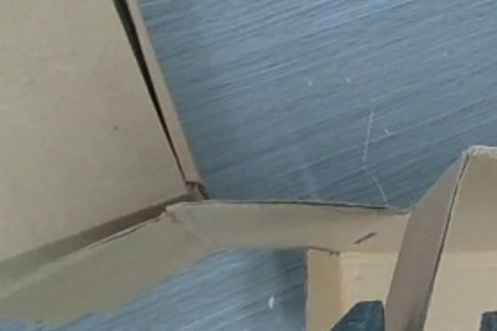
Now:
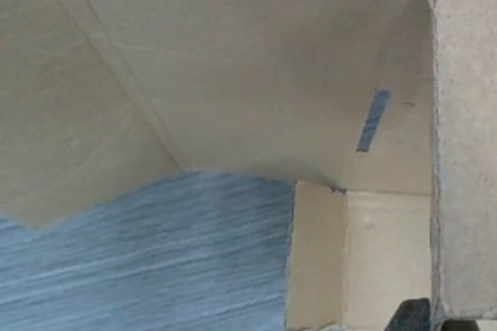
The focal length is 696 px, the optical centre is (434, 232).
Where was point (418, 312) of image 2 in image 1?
on the gripper
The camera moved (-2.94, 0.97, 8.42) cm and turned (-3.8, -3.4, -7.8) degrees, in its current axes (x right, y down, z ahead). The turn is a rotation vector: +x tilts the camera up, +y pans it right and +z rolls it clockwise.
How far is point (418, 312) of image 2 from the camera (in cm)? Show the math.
Match in image 1: it moves with the camera, so can't triangulate
Estimated depth ≈ 14.0 cm
